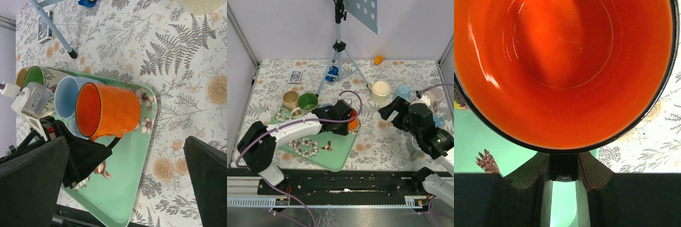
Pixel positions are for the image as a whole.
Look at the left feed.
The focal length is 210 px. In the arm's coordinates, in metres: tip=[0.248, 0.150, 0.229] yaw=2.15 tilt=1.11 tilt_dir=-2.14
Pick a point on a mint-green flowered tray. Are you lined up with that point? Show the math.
Mint-green flowered tray: pixel (132, 188)
Spot straight below the gripper: (217, 136)
Offset right in the image ≈ -0.167 m
Offset up in the image ≈ -0.108 m
Image right, in the arm's axes = (cos(yaw), sin(yaw)) = (cos(2.15), sin(2.15)) = (-0.547, 0.837)
Image up, in the arm's axes = (-sin(yaw), cos(yaw)) = (-0.837, -0.547)
Move = offset right × image right + offset up × image up = -0.167 × (-0.547, 0.837) + (-0.108) × (-0.837, -0.547) = (0.182, -0.081) m
Target = tip + move = (0.248, 0.150) + (0.182, -0.081) = (0.430, 0.069) m
Length of the move = √(0.182² + (-0.081)²) = 0.199 m
Lined up (within 0.02 m)? 0.199 ≥ 0.02, so no
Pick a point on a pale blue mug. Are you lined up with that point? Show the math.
Pale blue mug: pixel (66, 97)
Spot straight below the gripper: (217, 136)
Offset right in the image ≈ -0.297 m
Offset up in the image ≈ 0.085 m
Image right, in the arm's axes = (cos(yaw), sin(yaw)) = (cos(2.15), sin(2.15)) = (-0.547, 0.837)
Image up, in the arm's axes = (-sin(yaw), cos(yaw)) = (-0.837, -0.547)
Move = offset right × image right + offset up × image up = -0.297 × (-0.547, 0.837) + 0.085 × (-0.837, -0.547) = (0.091, -0.295) m
Target = tip + move = (0.248, 0.150) + (0.091, -0.295) = (0.339, -0.145) m
Length of the move = √(0.091² + (-0.295)²) = 0.309 m
Lined up (within 0.02 m)? 0.309 ≥ 0.02, so no
